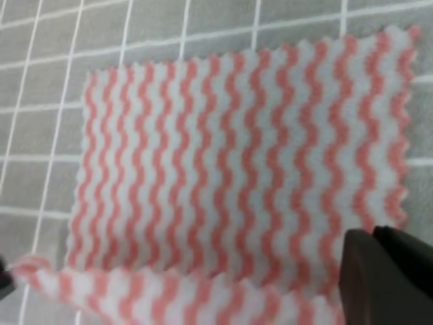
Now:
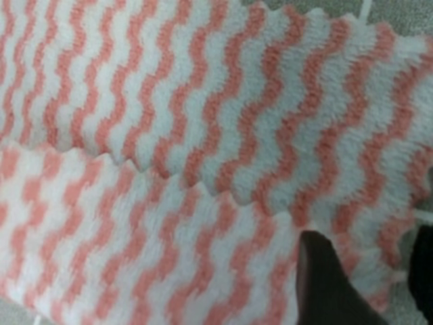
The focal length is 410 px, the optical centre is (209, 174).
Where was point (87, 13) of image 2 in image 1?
[152, 87]
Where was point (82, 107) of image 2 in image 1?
[157, 147]
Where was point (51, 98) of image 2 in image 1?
[134, 147]
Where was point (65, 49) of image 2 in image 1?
[139, 113]
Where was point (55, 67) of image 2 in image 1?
[134, 127]
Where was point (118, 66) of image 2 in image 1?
[179, 114]
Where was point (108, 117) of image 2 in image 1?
[177, 149]
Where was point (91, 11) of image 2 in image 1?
[155, 85]
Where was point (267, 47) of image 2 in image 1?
[279, 78]
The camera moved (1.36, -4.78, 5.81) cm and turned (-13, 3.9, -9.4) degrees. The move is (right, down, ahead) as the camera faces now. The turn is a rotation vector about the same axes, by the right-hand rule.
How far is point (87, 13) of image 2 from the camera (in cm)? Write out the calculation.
In image 1: (152, 87)
Lens distortion: small
Corrected for the turn = (152, 87) rotated by (13, -3.9, 9.4) degrees = (142, -30)
Disparity in x = 142 - 87 = 55 px
Pixels from centre = 142 - 209 = -67 px
Depth = (focal length * move right - pixels from centre * move ahead) / disparity = (410 * 1.36 - (-67) * 5.81) / 55 = (557.6 - (-389.27)) / 55 = 946.87 / 55 = 17.2 cm
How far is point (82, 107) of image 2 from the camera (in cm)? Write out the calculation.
In image 1: (157, 147)
Lens distortion: small
Corrected for the turn = (157, 147) rotated by (13, -3.9, 9.4) degrees = (139, 39)
Disparity in y = 39 - 107 = -68 px
Pixels from centre = 39 - 174 = -135 px
Depth = (focal length * move down - pixels from centre * move ahead) / disparity = (410 * (-4.78) - (-135) * 5.81) / (-68) = (-1959.8 - (-784.35)) / (-68) = -1175.45 / (-68) = 17.3 cm
